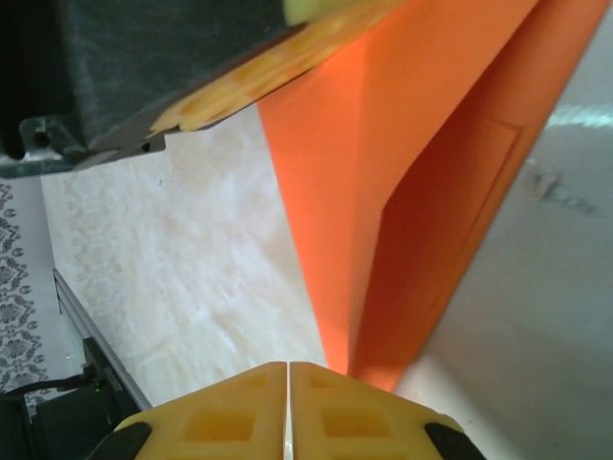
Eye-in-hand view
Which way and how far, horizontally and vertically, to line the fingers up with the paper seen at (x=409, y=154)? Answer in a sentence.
To face the paper seen at (x=409, y=154) head-on, the hand should translate 2.7 cm to the right and 4.9 cm up.
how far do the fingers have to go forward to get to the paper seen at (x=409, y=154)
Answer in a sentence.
Depth-wise, along the approach, the paper seen at (x=409, y=154) lies in front of the fingers by 1.9 cm.
